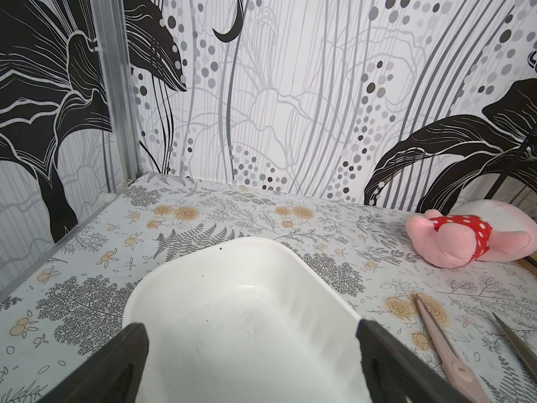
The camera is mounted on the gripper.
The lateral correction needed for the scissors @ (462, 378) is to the right.
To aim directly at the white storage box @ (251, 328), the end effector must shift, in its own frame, down.
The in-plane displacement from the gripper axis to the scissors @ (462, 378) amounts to 21.2 centimeters right and 15.9 centimeters down.
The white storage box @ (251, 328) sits 15.3 centimeters from the gripper's fingertips.
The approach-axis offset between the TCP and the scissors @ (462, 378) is 6.4 centimeters.
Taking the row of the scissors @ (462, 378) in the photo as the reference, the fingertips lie above it.
